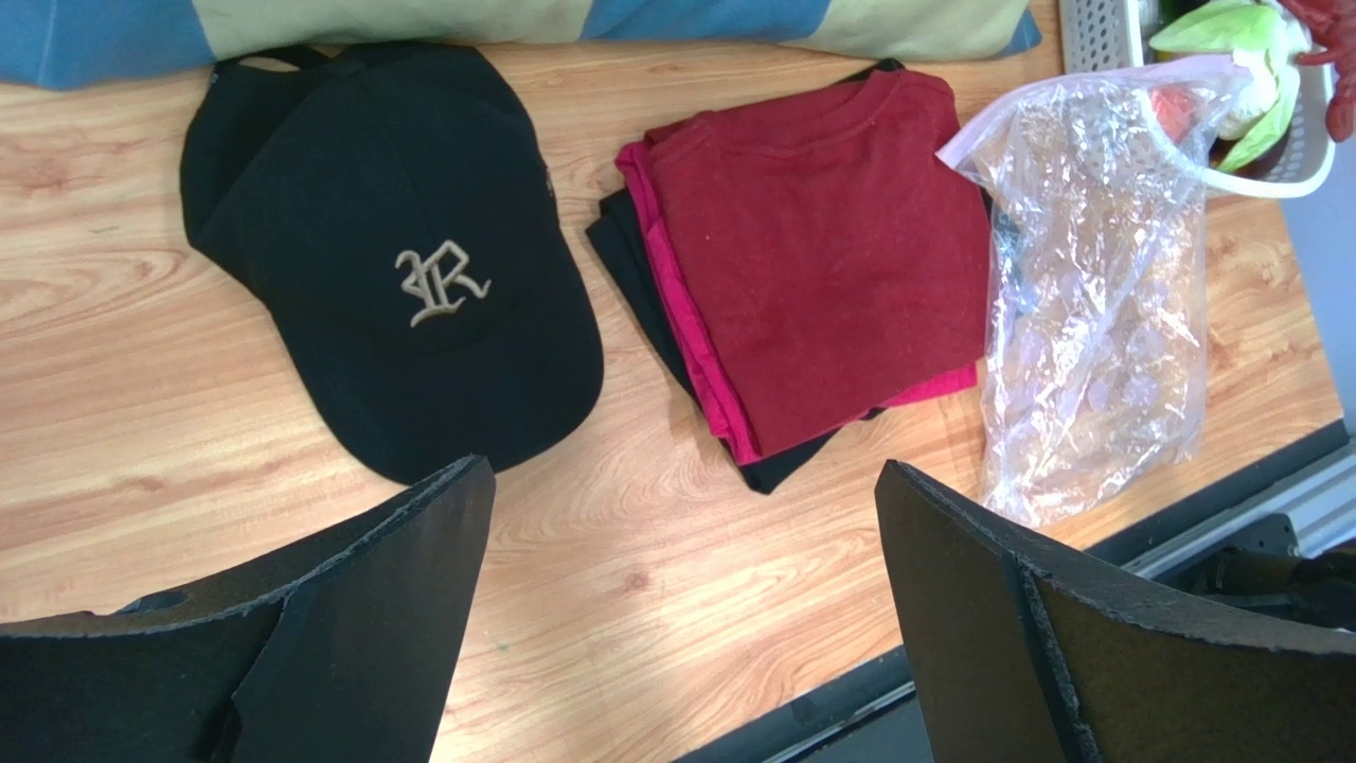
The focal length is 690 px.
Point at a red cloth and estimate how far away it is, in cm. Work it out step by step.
Position in the image: (826, 224)
Edges: (791, 96), (877, 403)
Apparent size = √((877 − 791)² + (403 − 96)²) = 319 px
Actual size ≈ 21.8 cm
Distance = focal length × actual size / apparent size = 690 × 21.8 / 319 = 47.2 cm
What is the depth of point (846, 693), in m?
0.48
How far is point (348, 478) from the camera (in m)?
0.39
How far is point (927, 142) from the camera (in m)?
0.49
